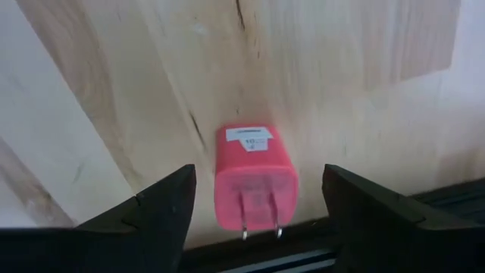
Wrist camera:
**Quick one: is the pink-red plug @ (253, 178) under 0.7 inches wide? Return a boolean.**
false

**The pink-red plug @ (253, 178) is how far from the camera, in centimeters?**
The camera is 9.6 centimeters from the pink-red plug @ (253, 178).

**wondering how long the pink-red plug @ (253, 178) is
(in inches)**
About 2.1 inches.

